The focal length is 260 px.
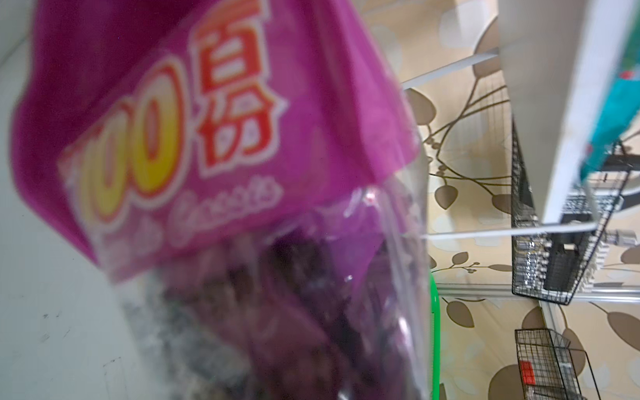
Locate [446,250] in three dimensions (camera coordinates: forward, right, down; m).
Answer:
(0.761, 0.381, 0.141)

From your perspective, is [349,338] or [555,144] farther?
[555,144]

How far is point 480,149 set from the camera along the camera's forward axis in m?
0.47

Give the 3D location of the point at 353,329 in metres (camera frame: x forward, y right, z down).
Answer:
(0.077, 0.010, 0.036)

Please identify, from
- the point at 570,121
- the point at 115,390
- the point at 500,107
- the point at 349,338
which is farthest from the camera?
the point at 500,107

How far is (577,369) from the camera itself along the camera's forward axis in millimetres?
656

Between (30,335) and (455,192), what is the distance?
2.107 feet

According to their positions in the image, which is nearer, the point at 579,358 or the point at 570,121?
the point at 570,121

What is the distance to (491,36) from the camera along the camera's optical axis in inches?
13.06

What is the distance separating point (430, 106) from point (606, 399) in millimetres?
815

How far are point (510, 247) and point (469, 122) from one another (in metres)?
0.43

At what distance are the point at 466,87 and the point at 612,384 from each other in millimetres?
807

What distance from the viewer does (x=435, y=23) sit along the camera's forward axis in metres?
0.34

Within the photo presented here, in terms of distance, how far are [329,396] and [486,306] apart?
101.4cm

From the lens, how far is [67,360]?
0.21 meters

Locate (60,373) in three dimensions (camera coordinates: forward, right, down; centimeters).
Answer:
(21.0, -19.2, 12.0)

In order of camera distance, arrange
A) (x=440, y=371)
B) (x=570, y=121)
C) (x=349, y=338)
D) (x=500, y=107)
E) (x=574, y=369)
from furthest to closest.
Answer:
(x=440, y=371), (x=574, y=369), (x=500, y=107), (x=570, y=121), (x=349, y=338)

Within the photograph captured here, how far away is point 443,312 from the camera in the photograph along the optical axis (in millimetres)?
915

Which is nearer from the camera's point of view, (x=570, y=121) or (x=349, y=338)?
(x=349, y=338)

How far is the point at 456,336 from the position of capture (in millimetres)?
856

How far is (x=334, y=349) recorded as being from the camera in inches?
3.05

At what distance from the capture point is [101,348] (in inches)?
9.05

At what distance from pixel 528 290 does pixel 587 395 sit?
0.43 m
